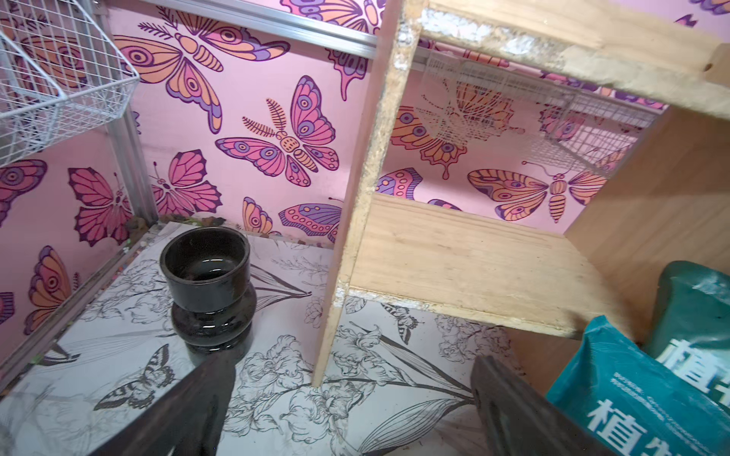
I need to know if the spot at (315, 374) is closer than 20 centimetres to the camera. no
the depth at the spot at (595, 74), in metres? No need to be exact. approx. 0.14 metres
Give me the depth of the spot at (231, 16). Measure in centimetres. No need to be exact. approx. 39 centimetres
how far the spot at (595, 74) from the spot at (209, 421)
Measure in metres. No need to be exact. approx. 0.24 metres
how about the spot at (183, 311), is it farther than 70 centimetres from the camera no
